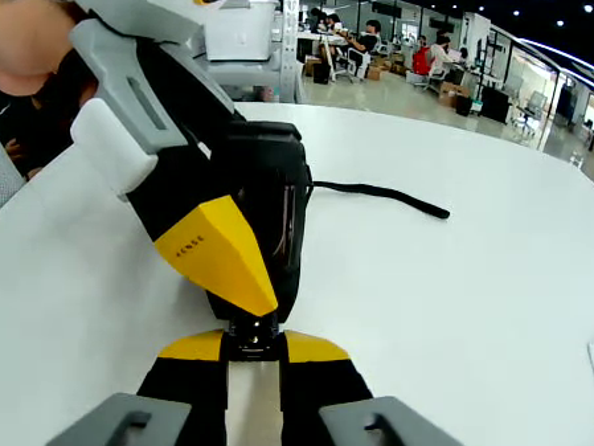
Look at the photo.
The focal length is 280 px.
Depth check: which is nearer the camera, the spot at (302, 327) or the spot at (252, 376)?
spot at (252, 376)
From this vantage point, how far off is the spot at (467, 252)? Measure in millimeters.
198
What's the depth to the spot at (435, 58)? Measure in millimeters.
3719
